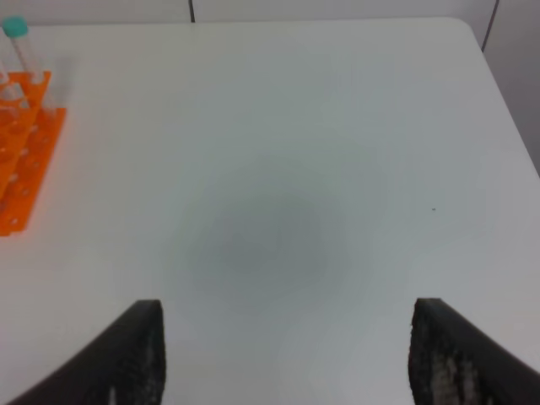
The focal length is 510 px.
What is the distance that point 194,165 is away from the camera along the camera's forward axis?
502 millimetres

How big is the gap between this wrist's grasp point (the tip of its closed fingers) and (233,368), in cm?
26.4

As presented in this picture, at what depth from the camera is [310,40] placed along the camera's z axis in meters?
0.649

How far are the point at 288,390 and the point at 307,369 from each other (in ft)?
0.065

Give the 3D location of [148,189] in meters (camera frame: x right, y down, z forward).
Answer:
(-0.116, -0.013, 0.483)

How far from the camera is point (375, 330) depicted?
38.5cm

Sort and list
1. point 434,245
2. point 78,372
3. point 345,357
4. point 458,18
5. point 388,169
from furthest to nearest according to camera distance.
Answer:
point 458,18 → point 388,169 → point 434,245 → point 345,357 → point 78,372

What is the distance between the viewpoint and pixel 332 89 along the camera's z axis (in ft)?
1.906

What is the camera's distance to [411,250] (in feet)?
1.422

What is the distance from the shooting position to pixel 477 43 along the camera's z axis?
0.642 metres

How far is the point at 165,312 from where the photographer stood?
1.305ft

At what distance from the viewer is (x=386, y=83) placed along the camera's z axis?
23.17 inches

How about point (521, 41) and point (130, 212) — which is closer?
point (130, 212)

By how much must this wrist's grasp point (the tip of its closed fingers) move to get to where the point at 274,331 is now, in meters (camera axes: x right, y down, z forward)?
(-0.001, 0.066, 0.266)

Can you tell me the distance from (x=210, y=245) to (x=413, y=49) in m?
0.372

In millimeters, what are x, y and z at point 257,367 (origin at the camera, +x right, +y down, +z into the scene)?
(-10, 117, 368)

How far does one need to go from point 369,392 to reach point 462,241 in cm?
15.9

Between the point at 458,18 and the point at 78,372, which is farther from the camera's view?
the point at 458,18

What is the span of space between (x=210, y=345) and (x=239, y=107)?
0.911 ft

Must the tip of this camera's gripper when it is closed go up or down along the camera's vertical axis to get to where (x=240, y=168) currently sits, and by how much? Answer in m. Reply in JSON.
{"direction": "up", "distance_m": 0.064}

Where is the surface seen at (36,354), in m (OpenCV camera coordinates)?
(-0.171, 0.110, 0.378)

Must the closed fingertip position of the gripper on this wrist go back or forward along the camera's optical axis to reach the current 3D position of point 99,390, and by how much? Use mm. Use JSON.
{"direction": "back", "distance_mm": 39}

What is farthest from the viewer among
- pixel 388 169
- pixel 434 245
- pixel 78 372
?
pixel 388 169

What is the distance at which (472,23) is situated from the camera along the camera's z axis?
27.02 inches

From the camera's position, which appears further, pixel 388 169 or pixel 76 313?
pixel 388 169

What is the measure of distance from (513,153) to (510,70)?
0.277m

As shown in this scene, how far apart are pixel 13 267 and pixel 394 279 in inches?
12.28
